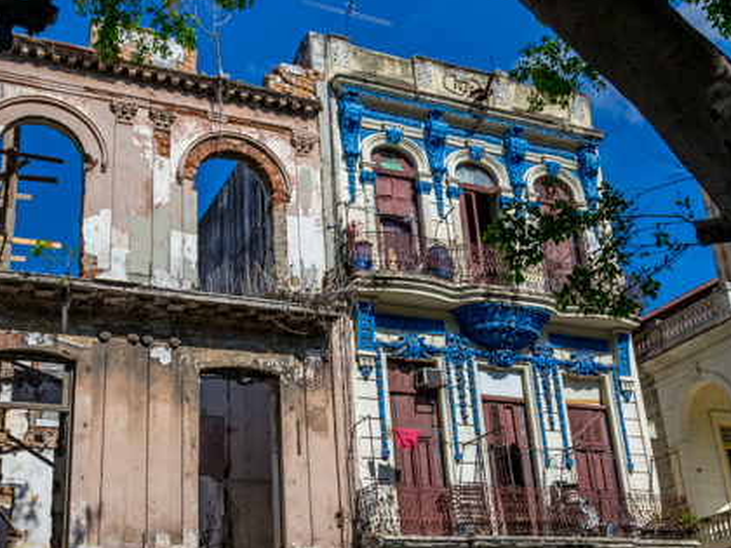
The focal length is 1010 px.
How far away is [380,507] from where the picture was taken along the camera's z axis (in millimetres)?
14905

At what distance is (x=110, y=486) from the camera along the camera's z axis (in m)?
13.6

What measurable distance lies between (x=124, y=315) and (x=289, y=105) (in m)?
4.94

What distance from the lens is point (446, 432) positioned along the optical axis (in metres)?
16.0

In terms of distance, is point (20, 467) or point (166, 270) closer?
point (166, 270)

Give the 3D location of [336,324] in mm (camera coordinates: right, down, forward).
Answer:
(-457, 801, 15960)

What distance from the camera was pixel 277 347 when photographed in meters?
15.5

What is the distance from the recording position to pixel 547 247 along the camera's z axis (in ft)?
60.6

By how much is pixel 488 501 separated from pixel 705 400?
7596mm

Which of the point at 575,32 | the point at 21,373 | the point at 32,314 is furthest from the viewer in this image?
the point at 21,373

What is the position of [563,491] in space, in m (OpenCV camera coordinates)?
(3.17, 3.50, 16.25)

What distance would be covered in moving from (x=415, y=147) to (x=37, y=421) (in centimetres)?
1021

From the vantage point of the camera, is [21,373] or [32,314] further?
[21,373]

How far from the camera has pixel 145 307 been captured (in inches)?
569

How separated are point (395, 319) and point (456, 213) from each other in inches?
102

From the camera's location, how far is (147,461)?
551 inches

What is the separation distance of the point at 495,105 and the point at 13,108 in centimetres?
873

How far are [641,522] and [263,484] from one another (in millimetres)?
6793

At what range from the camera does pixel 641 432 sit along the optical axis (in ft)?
58.1

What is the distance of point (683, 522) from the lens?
55.4 feet

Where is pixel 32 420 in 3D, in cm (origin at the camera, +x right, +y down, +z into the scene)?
(-636, 279, 1911)

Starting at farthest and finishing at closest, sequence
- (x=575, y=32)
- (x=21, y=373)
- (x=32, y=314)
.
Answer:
(x=21, y=373) > (x=32, y=314) > (x=575, y=32)

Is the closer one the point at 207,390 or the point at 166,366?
the point at 166,366
